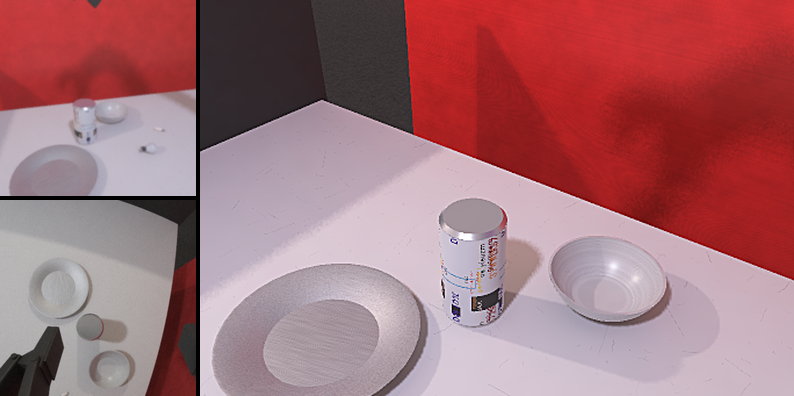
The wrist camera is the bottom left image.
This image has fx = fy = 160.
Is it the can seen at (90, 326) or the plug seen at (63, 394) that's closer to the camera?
the can
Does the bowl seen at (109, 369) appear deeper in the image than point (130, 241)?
no
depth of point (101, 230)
about 55.6 cm
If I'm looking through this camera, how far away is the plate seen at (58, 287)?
about 49.7 cm
